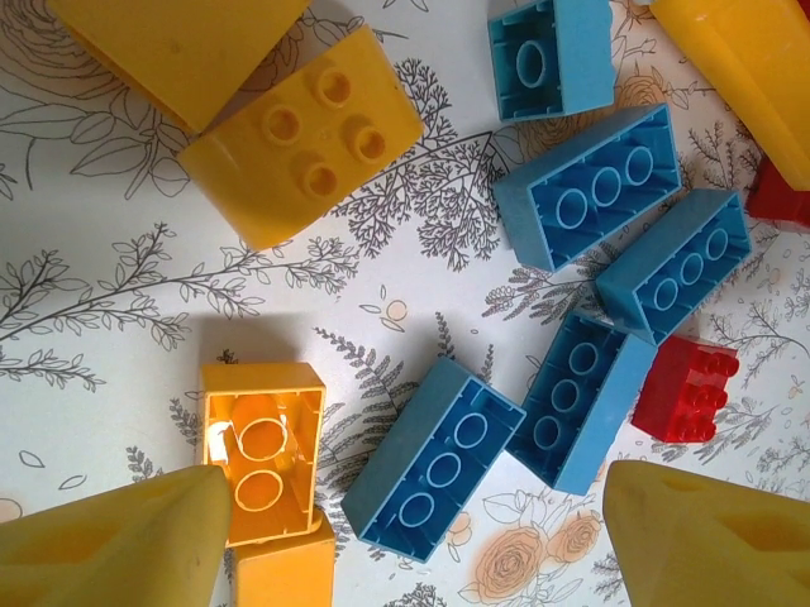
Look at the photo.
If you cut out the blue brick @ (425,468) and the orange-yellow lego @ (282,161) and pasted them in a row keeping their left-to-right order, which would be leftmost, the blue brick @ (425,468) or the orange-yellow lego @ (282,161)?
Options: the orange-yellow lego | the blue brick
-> the orange-yellow lego
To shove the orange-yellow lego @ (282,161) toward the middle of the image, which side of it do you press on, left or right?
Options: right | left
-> left
